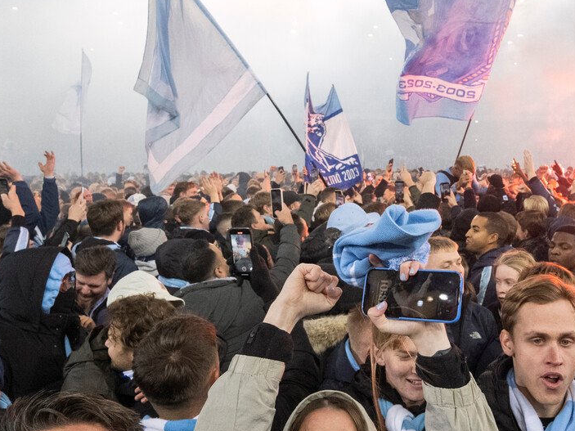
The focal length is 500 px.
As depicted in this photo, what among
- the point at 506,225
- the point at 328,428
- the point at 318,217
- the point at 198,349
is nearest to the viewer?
the point at 328,428

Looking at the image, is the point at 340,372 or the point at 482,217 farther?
the point at 482,217

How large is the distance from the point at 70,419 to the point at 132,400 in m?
2.22

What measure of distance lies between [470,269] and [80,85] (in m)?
6.95

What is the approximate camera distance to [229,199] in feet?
32.9

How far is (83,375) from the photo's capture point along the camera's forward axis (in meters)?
3.71

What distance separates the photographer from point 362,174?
11.1 m

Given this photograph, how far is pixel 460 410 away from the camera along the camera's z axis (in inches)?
70.1

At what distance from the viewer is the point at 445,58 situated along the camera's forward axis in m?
7.98

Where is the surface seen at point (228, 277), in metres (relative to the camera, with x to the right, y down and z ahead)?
(-0.51, 0.61, 5.09)

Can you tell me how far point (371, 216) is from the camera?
3492mm

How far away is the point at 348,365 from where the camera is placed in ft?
10.8

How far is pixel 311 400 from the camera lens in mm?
2223

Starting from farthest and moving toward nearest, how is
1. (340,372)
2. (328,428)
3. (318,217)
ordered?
1. (318,217)
2. (340,372)
3. (328,428)

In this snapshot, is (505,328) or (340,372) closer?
(505,328)

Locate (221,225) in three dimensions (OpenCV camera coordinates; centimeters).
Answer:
(-84, 14, 741)

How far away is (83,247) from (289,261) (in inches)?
88.5

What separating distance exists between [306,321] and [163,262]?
2313 millimetres

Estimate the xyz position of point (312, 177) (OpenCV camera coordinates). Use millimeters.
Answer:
(892, -1114, 14993)

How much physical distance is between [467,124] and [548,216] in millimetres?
2057

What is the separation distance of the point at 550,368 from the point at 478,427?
0.74 meters

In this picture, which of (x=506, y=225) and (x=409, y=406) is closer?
(x=409, y=406)

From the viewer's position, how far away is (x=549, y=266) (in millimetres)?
3571
